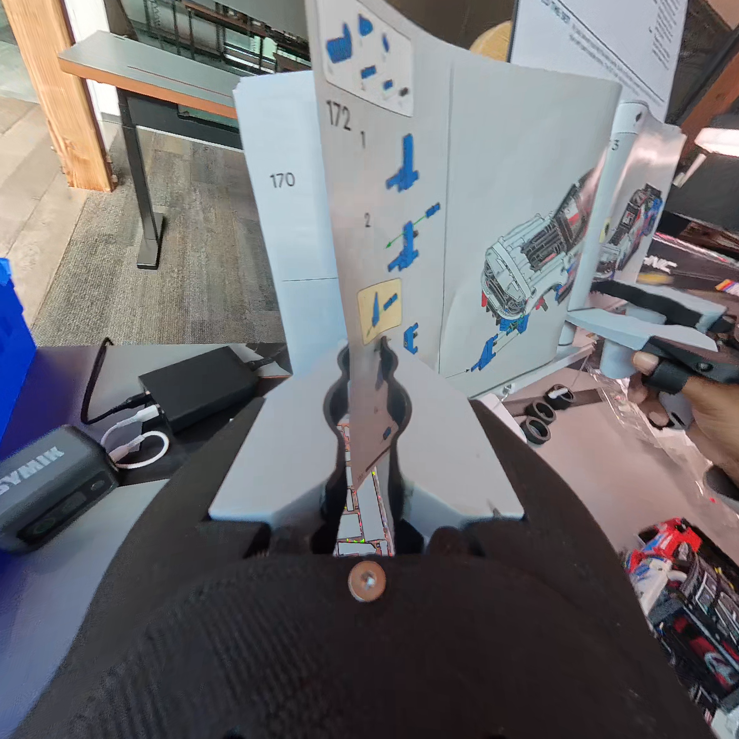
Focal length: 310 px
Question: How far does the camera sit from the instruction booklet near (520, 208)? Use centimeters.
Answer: 19.1

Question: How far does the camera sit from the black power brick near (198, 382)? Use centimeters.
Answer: 34.0

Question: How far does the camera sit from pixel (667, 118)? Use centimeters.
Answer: 147.0

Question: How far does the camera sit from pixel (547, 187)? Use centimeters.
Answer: 19.8

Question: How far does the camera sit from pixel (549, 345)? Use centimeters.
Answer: 28.3

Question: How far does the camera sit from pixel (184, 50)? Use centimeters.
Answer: 286.8

